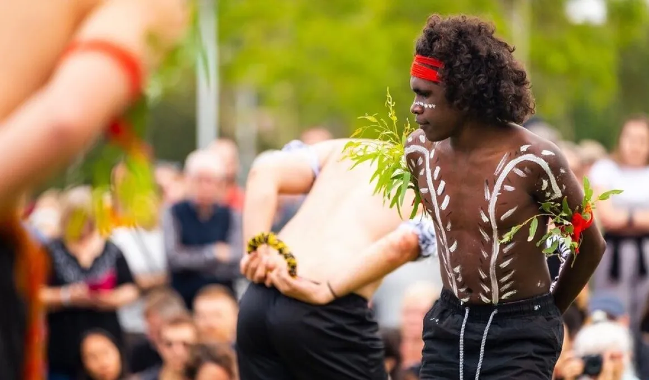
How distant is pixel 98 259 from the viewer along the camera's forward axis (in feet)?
53.3

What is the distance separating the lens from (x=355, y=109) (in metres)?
44.4

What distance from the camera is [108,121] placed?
3.25 m

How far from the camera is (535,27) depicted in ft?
148

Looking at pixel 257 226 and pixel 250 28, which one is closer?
pixel 257 226

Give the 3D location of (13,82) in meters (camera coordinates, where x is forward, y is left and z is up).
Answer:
(3.60, 0.52, 0.18)

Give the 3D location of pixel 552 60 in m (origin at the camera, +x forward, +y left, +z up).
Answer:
(42.16, -4.44, 2.52)

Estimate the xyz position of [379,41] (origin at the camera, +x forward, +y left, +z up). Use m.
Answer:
(41.81, -1.06, 2.88)

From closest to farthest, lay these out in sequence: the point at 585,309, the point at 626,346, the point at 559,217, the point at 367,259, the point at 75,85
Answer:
the point at 75,85
the point at 559,217
the point at 367,259
the point at 626,346
the point at 585,309

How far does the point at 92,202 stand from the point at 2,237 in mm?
300

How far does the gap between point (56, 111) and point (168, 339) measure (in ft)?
38.8

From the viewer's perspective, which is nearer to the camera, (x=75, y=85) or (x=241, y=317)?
(x=75, y=85)

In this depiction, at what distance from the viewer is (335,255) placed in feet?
31.2

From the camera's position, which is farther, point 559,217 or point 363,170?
point 363,170

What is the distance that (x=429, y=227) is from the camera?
9.38 metres

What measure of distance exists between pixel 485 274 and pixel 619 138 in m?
9.59

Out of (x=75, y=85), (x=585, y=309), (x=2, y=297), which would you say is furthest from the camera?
(x=585, y=309)

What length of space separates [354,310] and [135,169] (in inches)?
237

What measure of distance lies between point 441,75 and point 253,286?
243 centimetres

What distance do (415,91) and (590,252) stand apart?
919 millimetres

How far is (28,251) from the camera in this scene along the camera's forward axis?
411 centimetres

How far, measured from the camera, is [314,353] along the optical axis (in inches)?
373

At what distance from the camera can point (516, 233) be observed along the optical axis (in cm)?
768
